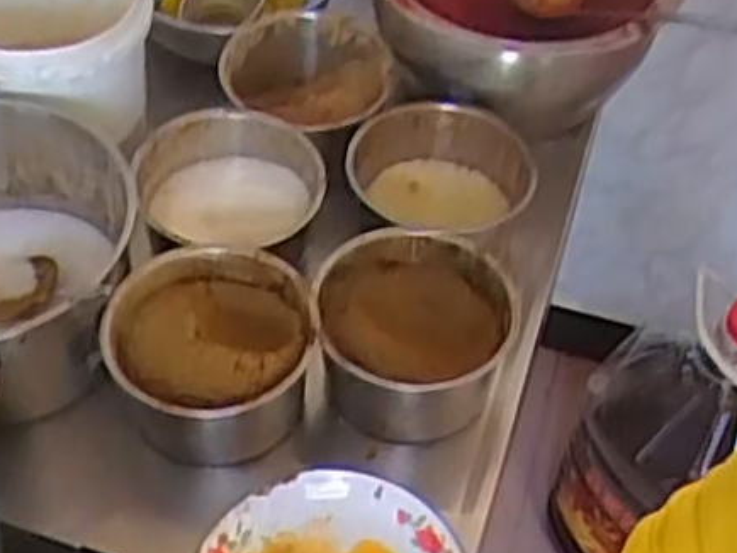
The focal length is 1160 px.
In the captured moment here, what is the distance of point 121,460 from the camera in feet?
2.786

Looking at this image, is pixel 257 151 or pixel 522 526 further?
pixel 522 526

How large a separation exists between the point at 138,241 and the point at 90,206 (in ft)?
0.280

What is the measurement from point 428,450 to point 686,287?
0.650m

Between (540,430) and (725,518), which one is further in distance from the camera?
(540,430)

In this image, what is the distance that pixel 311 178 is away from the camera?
93.2cm

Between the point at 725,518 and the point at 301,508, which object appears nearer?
the point at 725,518

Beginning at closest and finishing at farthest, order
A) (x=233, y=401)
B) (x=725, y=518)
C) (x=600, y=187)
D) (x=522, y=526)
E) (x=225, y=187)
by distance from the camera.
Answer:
(x=725, y=518)
(x=233, y=401)
(x=225, y=187)
(x=600, y=187)
(x=522, y=526)

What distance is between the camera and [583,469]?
4.109ft

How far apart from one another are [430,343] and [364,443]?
0.309ft

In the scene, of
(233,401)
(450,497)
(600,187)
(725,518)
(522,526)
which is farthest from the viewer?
(522,526)

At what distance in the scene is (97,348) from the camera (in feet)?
2.723

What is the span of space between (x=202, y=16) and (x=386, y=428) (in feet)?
1.584

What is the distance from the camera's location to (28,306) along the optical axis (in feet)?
2.953

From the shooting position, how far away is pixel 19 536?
702mm

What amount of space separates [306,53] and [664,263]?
1.862 feet

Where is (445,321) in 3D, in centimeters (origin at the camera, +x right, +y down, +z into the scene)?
(5.7, 3.3, 85.8)

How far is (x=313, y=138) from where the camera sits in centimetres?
94.7

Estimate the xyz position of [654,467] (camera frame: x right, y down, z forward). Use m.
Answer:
(0.268, 0.179, 1.080)

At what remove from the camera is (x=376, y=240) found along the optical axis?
2.855 feet

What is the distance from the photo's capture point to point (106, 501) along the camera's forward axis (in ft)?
2.791

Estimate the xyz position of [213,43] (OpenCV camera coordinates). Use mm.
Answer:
(-146, -219, 1098)
